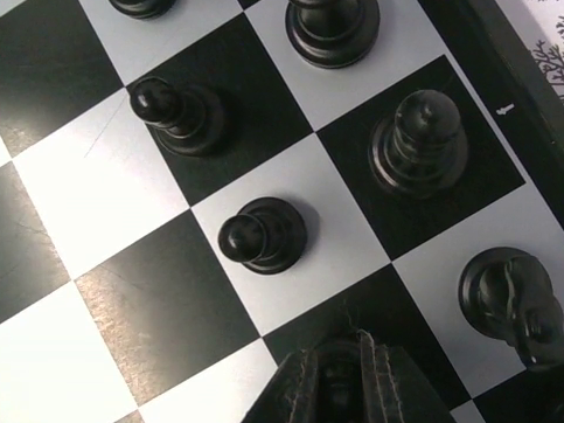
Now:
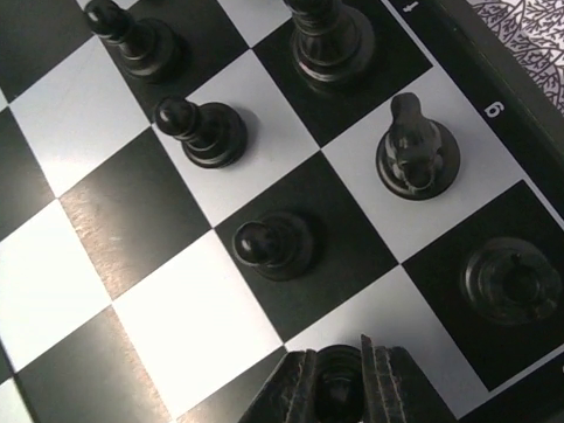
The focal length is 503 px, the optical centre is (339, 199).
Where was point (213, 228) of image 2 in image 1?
[261, 337]
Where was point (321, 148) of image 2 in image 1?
[392, 262]
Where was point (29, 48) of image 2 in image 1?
[39, 92]
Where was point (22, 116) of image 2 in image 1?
[29, 176]
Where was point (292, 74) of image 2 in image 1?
[363, 170]
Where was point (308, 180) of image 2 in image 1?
[375, 295]
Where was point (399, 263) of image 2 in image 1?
[471, 398]
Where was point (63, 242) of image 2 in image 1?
[79, 333]
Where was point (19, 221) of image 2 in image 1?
[24, 302]
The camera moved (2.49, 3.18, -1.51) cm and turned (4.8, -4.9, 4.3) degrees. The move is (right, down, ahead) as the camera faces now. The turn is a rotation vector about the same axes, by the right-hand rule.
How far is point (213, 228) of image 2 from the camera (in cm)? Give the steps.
Same point in image 1: (261, 337)
Lens distortion: small
Corrected for the turn = (261, 337) rotated by (-4.8, 4.9, -4.3) degrees = (315, 386)
Parallax in y = 386 - 228 = 158 px
Pixels from centre = 386 - 199 = 187 px
Depth = (focal length * move down - pixels from centre * move ahead) / parallax = (503 * 3.18 - 187 * (-1.51)) / 158 = (1599.54 - (-282.37)) / 158 = 1881.91 / 158 = 11.9 cm
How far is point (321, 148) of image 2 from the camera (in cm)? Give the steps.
Same point in image 1: (392, 262)
Lens distortion: small
Corrected for the turn = (392, 262) rotated by (-4.8, 4.9, -4.3) degrees = (443, 301)
Parallax in y = 301 - 148 = 153 px
Pixels from centre = 301 - 199 = 102 px
Depth = (focal length * move down - pixels from centre * move ahead) / parallax = (503 * 3.18 - 102 * (-1.51)) / 153 = (1599.54 - (-154.02)) / 153 = 1753.56 / 153 = 11.5 cm
